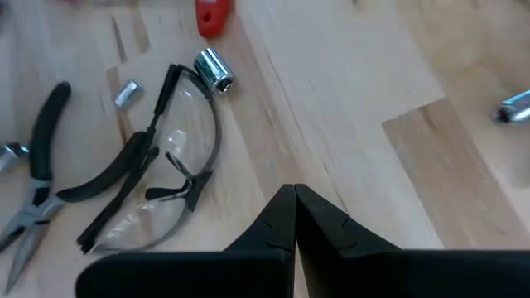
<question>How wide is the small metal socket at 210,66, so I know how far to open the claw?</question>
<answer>Something like 1.8 cm.</answer>
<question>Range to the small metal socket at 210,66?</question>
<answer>The camera is 18.1 cm from the small metal socket at 210,66.</answer>
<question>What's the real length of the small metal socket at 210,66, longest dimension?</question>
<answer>Probably 3.2 cm.</answer>
